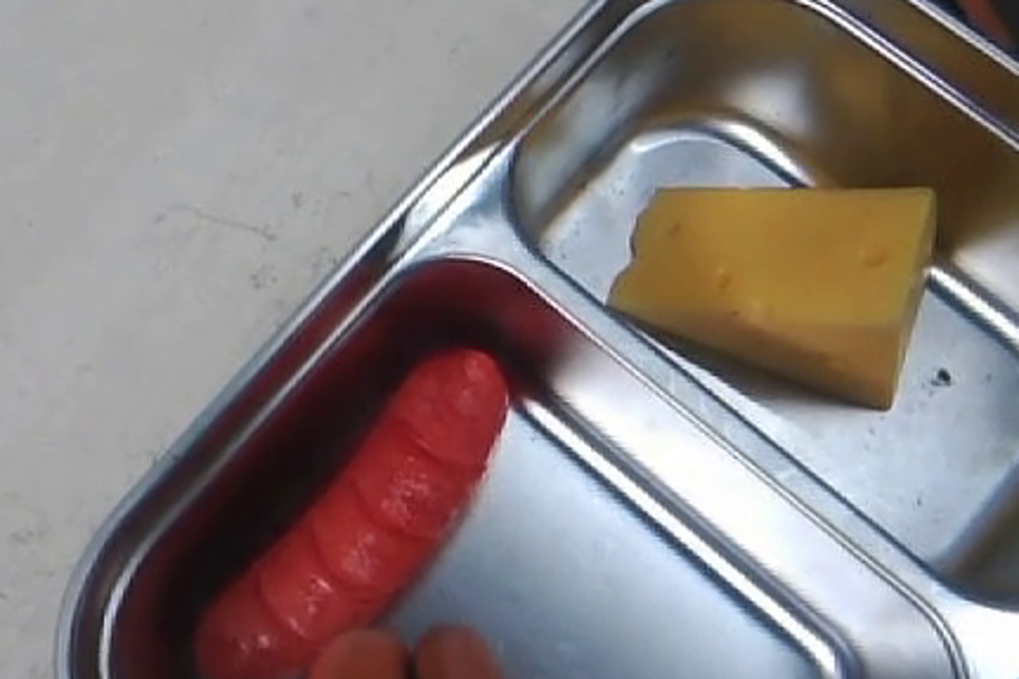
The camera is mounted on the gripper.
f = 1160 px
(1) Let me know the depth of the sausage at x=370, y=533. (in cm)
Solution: about 25.1 centimetres
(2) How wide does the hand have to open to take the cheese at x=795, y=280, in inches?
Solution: about 1.5 inches
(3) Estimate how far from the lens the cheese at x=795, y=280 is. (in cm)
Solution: about 25.0 centimetres
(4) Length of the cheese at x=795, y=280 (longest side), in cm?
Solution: about 6.9 centimetres
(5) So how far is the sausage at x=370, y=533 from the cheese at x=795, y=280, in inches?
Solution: about 4.2 inches
